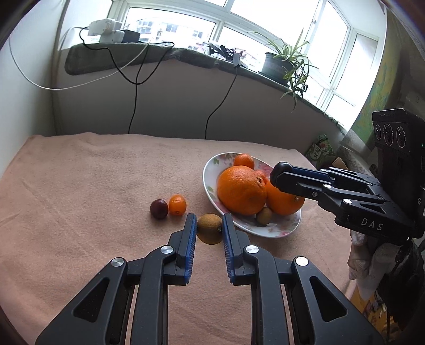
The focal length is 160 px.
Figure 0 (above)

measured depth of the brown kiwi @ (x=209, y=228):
5 inches
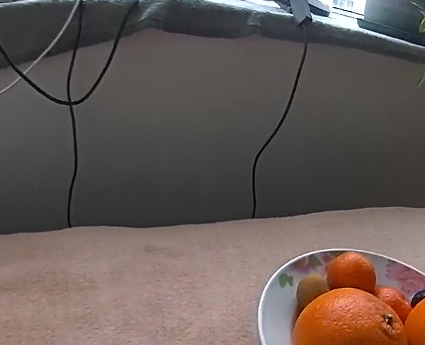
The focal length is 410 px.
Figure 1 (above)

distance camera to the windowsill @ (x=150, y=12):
16 inches
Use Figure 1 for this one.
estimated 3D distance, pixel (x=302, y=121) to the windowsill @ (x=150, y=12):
9 inches
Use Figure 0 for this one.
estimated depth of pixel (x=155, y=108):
16 inches
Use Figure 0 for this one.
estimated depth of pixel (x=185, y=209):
8 inches
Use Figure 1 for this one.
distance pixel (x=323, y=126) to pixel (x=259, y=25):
7 inches
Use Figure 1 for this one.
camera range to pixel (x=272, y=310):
10 inches
